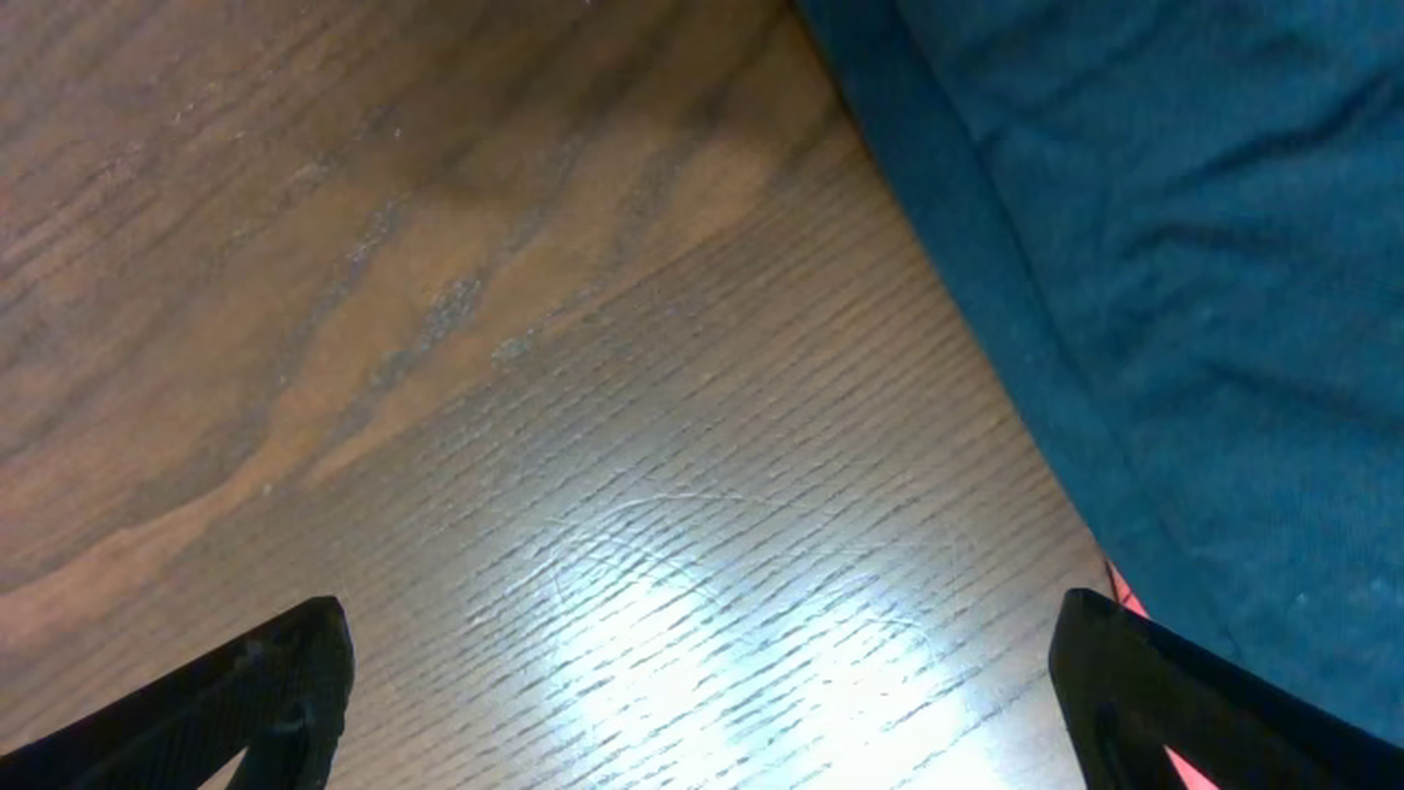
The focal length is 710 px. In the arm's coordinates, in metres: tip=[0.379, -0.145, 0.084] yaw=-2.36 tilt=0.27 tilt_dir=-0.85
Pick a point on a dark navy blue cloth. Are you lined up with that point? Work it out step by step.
Dark navy blue cloth: at (1137, 152)
Where the gripper would land: (691, 467)
Gap right in the picture ≈ 0.100 m
Gap up in the picture ≈ 0.078 m
Picture right, in the arm's axes = (cos(yaw), sin(yaw)) = (cos(-2.36), sin(-2.36)) = (-0.710, -0.704)
Picture up, in the arm's axes = (-sin(yaw), cos(yaw)) = (0.704, -0.710)
Move = gap right * picture right + gap up * picture up = 0.100 * (-0.710, -0.704) + 0.078 * (0.704, -0.710) = (-0.016, -0.126) m
Goal = tip + move = (0.379, -0.145) + (-0.016, -0.126) = (0.363, -0.271) m
Distance to move = sqrt((-0.016)^2 + (-0.126)^2) = 0.127 m
Lined up (within 0.02 m)? 0.127 >= 0.02, so no
